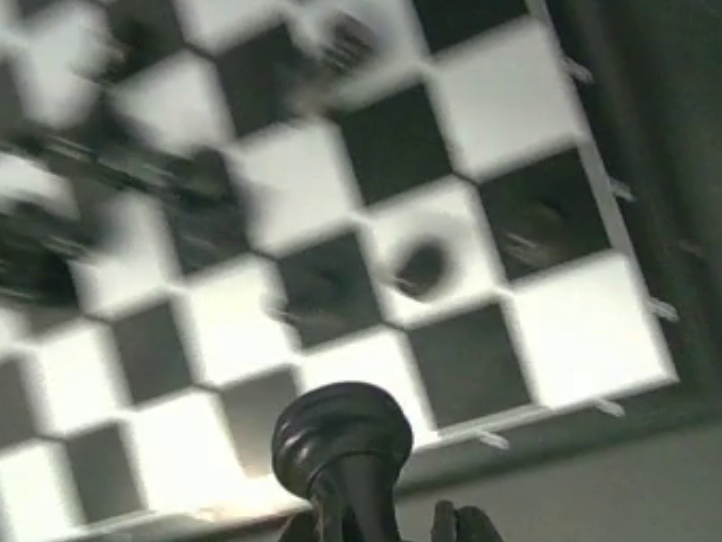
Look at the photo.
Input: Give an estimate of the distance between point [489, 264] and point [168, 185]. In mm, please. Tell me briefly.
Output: About 100 mm, straight-line.
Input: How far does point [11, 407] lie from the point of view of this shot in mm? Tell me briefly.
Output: Depth: 278 mm.
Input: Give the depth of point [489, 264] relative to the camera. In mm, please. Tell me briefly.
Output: Roughly 219 mm from the viewpoint.
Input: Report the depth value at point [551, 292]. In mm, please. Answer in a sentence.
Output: The camera is 214 mm from point [551, 292].
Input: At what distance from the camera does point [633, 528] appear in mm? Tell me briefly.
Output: Approximately 224 mm.
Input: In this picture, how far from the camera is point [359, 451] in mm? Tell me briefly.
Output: Roughly 100 mm.
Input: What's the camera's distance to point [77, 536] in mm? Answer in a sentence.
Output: It's roughly 271 mm from the lens.
